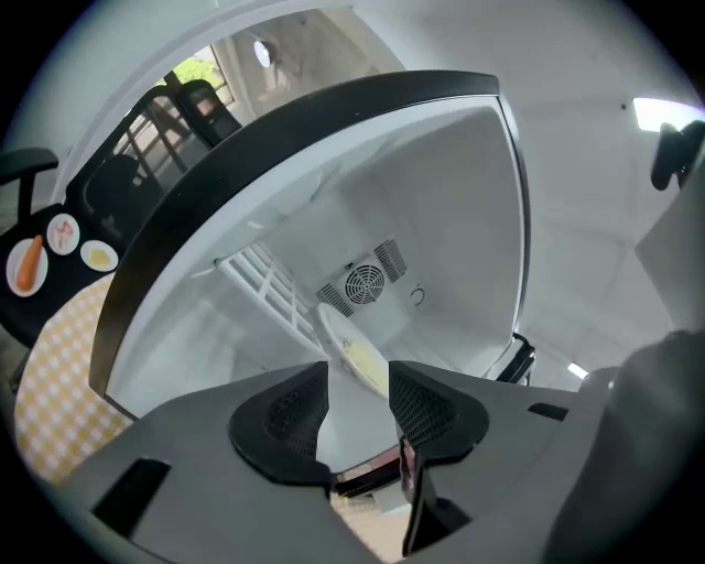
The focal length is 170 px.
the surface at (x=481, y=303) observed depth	25.2 cm.
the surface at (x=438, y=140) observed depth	13.3 cm.
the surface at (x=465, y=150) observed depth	12.1 cm.
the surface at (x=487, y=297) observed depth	23.4 cm.
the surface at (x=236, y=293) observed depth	24.5 cm.
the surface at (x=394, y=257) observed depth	33.0 cm.
